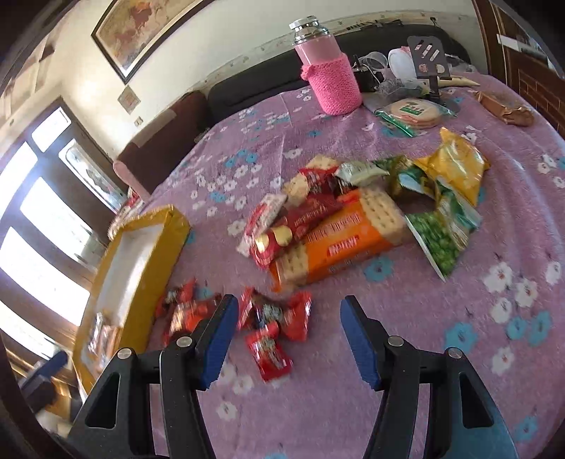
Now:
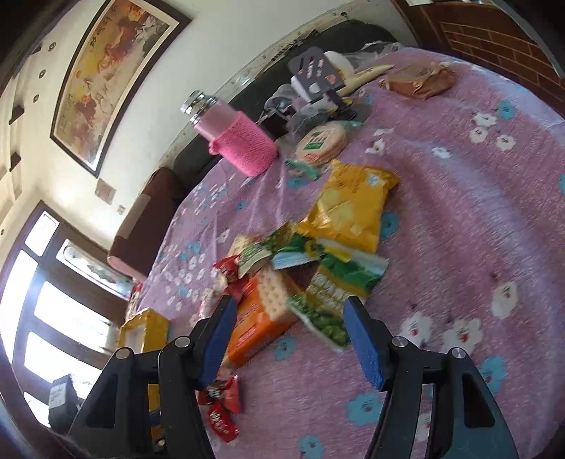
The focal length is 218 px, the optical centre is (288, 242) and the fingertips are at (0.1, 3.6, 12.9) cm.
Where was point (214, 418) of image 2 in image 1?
[267, 346]
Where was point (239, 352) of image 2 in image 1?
[326, 264]
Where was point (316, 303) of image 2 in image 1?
[444, 224]
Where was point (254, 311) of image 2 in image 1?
[355, 222]
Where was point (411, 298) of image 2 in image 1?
[497, 251]
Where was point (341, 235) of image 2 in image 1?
[454, 183]
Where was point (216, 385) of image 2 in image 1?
[277, 302]
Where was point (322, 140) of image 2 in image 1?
[419, 110]
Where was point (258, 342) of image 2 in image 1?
[353, 256]
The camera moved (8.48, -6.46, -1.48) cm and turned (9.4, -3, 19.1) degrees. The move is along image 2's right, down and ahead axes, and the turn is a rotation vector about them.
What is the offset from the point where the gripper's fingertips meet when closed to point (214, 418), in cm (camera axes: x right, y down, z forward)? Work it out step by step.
Match in image 1: (267, 346)
Lens distortion: too large to triangulate
Depth ≈ 13.9 cm
Right of the camera ≈ -6.6 cm
Down from the camera ≈ 15.8 cm
Offset = (right, down, depth) - fingertips = (-6.6, 15.8, 13.9) - (0.1, 3.6, 12.9) = (-6.7, 12.2, 1.0) cm
Would the fingertips close on that exact spot? no
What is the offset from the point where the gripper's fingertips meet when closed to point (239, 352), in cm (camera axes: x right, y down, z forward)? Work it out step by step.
Match in image 1: (326, 264)
Lens distortion: significant, but it mostly cancels in the depth
With the camera's turn undone = (326, 264) rotated by (-9.4, 3, -19.1) degrees = (350, 285)
Parallax in x = 350 - 239 = 111 px
Pixels from centre = 350 - 288 = 62 px
Depth = (focal length * move right - pixels from centre * move ahead) / parallax = (218 * 8.48 - 62 * (-1.48)) / 111 = (1848.64 - (-91.76)) / 111 = 1940.4 / 111 = 17.5 cm
Right of the camera ≈ -4.4 cm
Down from the camera ≈ 9.9 cm
Offset = (right, down, depth) - fingertips = (-4.4, 9.9, 17.5) - (0.1, 3.6, 12.9) = (-4.5, 6.3, 4.6) cm
Would the fingertips close on that exact spot? no
